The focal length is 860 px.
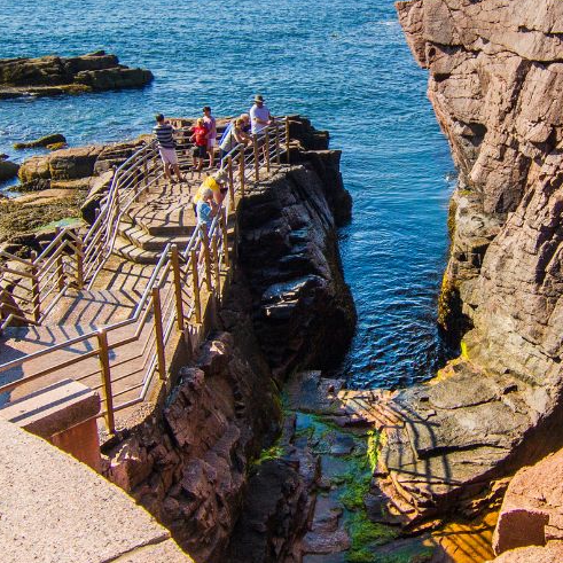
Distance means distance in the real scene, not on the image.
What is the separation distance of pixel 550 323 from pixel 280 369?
6.26 m

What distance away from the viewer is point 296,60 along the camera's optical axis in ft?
198

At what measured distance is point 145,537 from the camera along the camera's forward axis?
424 cm

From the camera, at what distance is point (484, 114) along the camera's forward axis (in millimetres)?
18251

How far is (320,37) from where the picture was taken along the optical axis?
70.1 m

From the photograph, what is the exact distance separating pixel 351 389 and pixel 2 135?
93.8ft

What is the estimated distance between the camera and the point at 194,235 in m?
15.0

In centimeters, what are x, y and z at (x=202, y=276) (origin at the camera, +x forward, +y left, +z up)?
(1616, 141, 12)

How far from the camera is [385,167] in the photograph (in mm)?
37213

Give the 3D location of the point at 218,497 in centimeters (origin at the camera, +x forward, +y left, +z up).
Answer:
(1185, 77, -276)

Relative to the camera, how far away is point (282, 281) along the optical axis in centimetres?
1987

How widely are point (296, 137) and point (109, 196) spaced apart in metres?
12.3

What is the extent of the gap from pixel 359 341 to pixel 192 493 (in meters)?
11.4

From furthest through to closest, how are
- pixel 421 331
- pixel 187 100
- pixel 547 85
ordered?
pixel 187 100
pixel 421 331
pixel 547 85

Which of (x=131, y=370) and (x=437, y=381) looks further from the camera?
(x=437, y=381)

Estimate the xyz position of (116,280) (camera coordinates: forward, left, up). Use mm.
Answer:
(16416, 2971, 68)

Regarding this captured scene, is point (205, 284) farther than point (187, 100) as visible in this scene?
No

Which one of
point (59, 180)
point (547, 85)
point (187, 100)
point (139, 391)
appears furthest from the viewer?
point (187, 100)

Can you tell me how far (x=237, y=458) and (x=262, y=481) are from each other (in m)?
1.18

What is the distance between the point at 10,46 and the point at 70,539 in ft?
223

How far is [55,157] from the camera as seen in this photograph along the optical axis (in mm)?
33725

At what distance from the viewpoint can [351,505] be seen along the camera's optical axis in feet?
47.5

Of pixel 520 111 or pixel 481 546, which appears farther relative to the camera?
pixel 520 111
